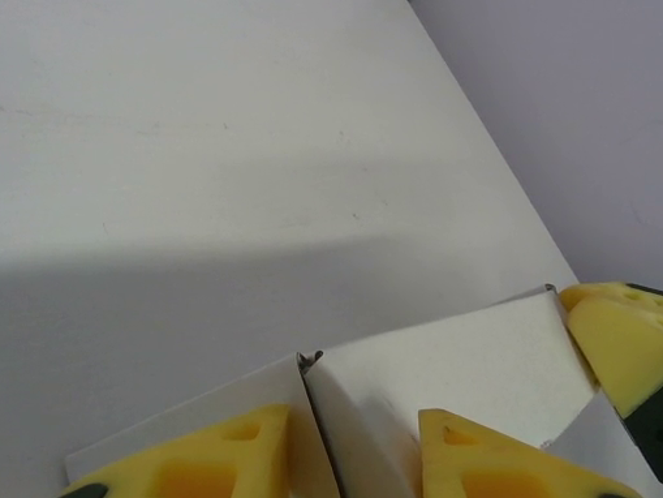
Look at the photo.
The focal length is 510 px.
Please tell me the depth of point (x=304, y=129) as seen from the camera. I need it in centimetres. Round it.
31 cm
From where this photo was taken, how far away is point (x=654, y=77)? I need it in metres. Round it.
0.57 m
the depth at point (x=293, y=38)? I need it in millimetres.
356 mm
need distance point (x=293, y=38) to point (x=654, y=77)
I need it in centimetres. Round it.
46 cm
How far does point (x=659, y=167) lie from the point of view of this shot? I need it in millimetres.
574 mm
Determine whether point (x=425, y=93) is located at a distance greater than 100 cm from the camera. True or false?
false
